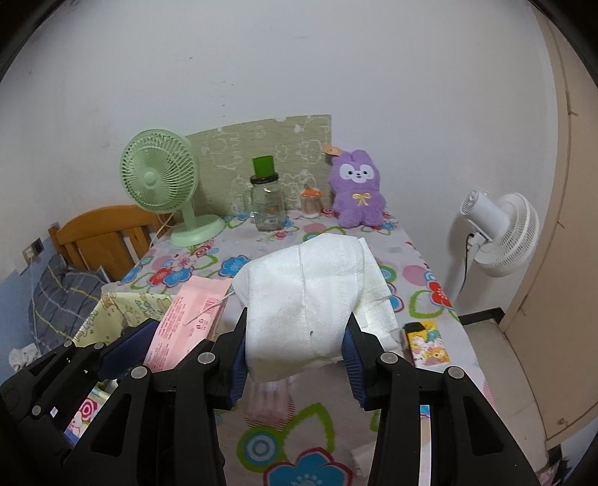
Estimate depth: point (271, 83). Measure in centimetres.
50.1 centimetres.
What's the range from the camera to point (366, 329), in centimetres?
11.1 centimetres.
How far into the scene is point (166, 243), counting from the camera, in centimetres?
60.5 centimetres.
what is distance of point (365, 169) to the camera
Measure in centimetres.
55.2 centimetres.
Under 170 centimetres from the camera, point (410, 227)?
Yes.
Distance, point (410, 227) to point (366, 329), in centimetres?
71.5 centimetres.
